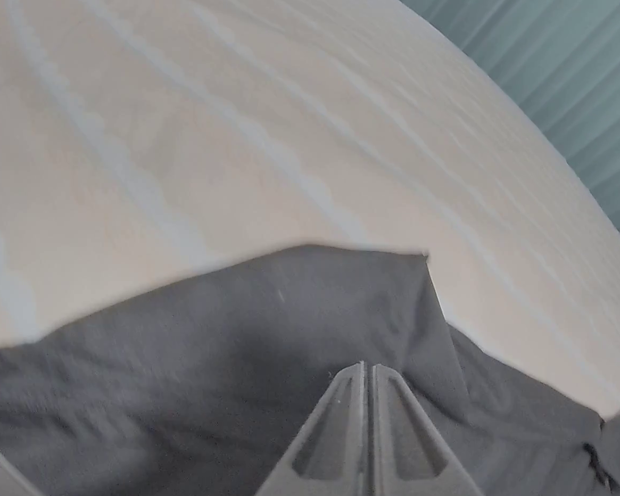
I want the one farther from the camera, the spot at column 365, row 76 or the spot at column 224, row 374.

The spot at column 365, row 76

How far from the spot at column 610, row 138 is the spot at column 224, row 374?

157.1 cm

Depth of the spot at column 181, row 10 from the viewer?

20.2 cm

